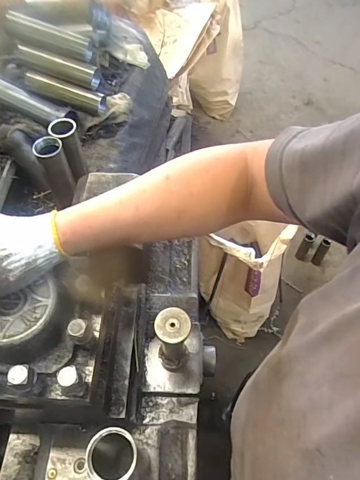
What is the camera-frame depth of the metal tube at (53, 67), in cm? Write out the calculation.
Opposite edges: (16, 51), (100, 80)
Real span parallel to the image plane: about 18.4 cm
Span in pixels = sqrt((100 - 16)^2 + (80 - 51)^2) = 89 px
Focal length: about 370 px
Depth = focal length * real span / span in pixels = 370 * 18.4 / 89 = 76.5 cm
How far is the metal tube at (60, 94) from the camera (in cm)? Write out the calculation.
Opposite edges: (23, 80), (106, 106)
Real span parallel to the image plane: about 17.4 cm
Span in pixels = sqrt((106 - 23)^2 + (106 - 80)^2) = 87 px
Depth = focal length * real span / span in pixels = 370 * 17.4 / 87 = 74.0 cm
